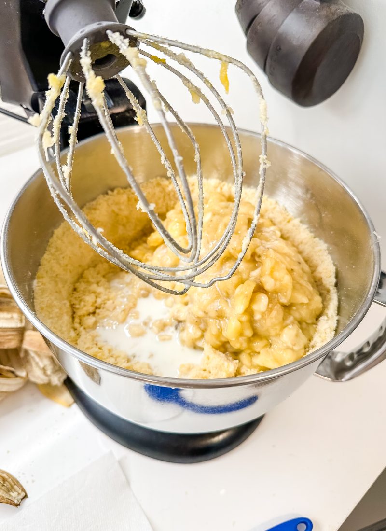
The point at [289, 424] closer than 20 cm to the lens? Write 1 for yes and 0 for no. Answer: 0
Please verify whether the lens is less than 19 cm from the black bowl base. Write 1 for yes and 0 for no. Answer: 0
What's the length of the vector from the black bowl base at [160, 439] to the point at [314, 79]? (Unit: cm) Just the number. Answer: 26.2
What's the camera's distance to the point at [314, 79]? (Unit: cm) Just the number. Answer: 38.9
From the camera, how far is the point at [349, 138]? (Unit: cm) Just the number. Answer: 44.5
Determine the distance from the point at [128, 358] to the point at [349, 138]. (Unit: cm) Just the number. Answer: 24.0
